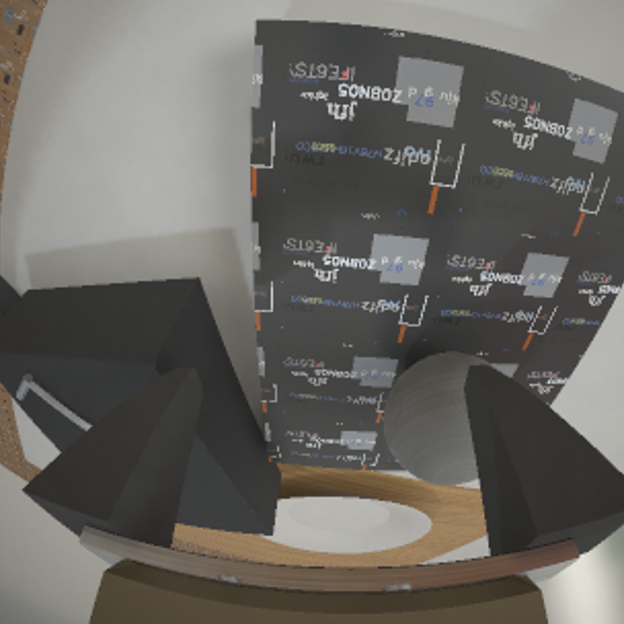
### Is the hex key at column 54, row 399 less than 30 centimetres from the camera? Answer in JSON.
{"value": true}

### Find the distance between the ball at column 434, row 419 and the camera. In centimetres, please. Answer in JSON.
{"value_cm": 12.6}

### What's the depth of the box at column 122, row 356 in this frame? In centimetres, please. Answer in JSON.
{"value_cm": 13.4}

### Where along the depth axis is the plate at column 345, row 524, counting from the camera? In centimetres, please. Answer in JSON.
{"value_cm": 34.6}

